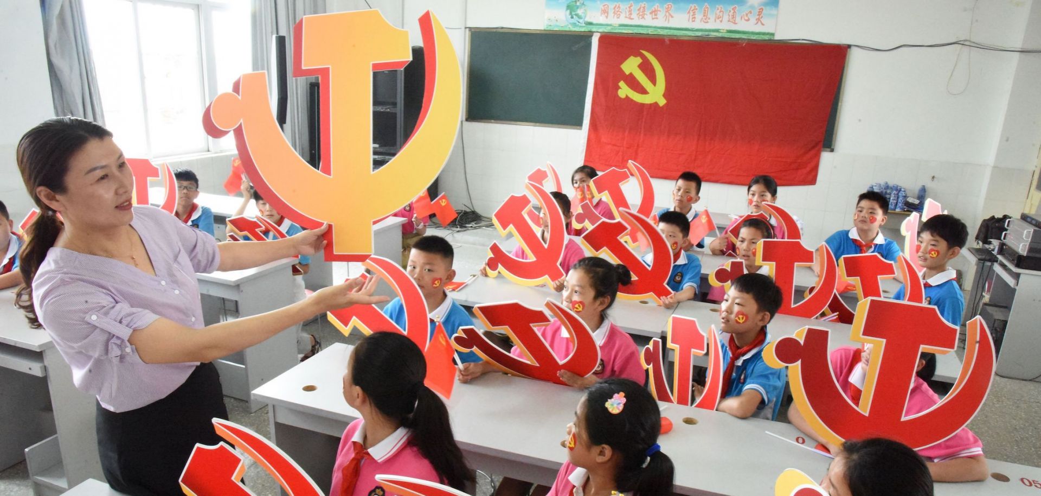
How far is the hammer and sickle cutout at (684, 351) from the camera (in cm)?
200.4
